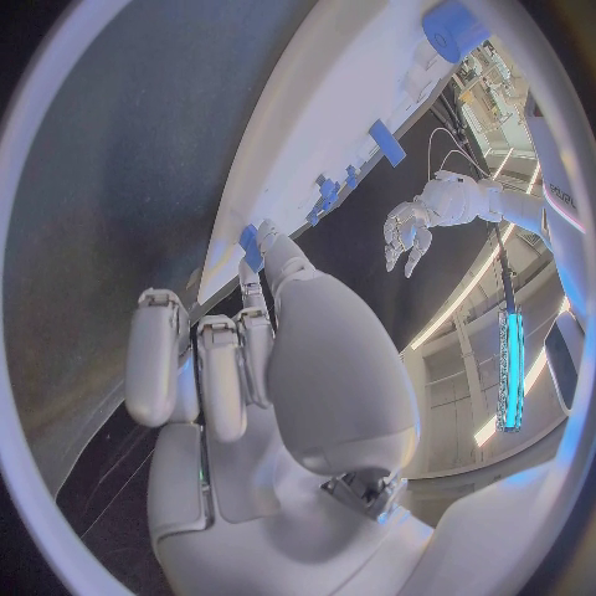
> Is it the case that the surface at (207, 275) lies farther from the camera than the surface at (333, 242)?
No.
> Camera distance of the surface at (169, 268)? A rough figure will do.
Approx. 8 cm.
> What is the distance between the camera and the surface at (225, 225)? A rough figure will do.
Approx. 9 cm.
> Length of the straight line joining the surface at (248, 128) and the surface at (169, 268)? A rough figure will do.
Approx. 8 cm.
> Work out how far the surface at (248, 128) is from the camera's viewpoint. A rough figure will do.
Approx. 5 cm.
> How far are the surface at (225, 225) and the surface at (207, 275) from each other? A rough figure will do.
Approx. 5 cm.
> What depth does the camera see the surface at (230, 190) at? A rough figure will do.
Approx. 7 cm.
